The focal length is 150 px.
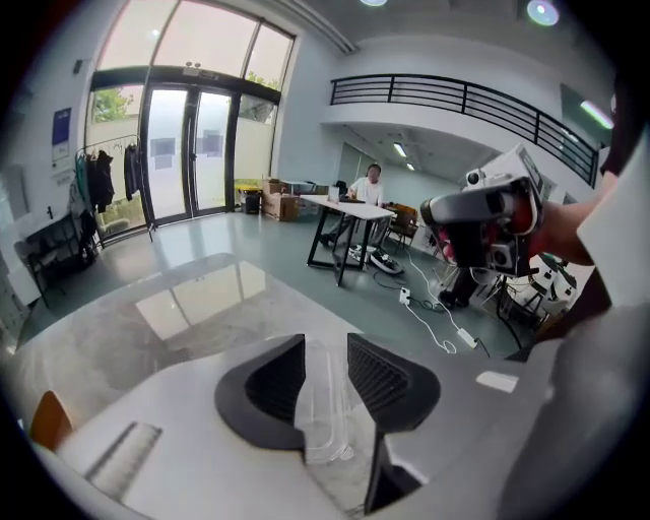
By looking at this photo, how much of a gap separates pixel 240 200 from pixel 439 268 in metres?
4.03

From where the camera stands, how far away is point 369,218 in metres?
1.03

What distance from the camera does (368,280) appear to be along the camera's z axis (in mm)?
1654

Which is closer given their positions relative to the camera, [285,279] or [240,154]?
[285,279]

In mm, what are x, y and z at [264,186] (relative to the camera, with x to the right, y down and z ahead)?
(-1211, -1484, 2828)

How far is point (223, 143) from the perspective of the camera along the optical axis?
212.7cm

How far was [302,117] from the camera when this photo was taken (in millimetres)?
2690

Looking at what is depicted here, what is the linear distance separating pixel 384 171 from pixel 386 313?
6.84m

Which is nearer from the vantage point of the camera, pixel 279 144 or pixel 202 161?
pixel 202 161

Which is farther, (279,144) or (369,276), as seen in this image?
(279,144)

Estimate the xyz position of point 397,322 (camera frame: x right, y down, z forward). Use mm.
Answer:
(633, 547, 1185)

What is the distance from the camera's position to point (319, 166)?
3817mm

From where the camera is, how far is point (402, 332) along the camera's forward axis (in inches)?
43.02

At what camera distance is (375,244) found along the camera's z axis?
2.27 meters

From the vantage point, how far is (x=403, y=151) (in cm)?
363.6

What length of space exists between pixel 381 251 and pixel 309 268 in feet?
3.36

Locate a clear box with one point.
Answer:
(323, 412)

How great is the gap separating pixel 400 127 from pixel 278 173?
278.9 cm
